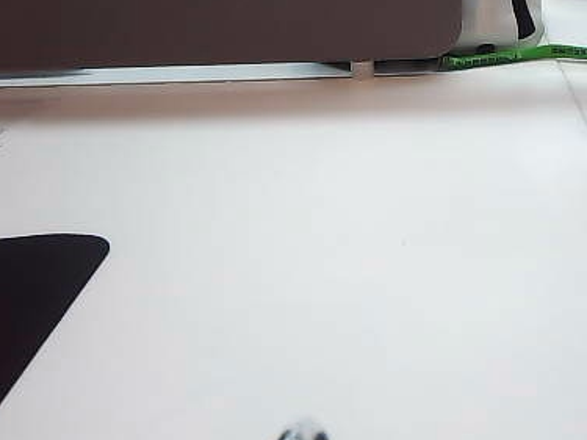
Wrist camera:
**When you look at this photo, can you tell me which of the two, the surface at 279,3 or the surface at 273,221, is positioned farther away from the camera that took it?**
The surface at 279,3

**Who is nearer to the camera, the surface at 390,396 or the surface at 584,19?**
The surface at 390,396

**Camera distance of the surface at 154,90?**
About 74.3 centimetres

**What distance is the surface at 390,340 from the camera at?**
About 36.7 centimetres

